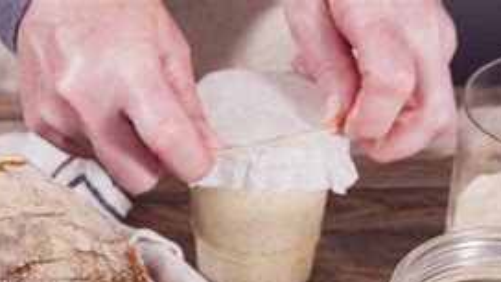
(1) Say the depth of the white cloth cover at (273, 135).
Solution: 1.18 meters
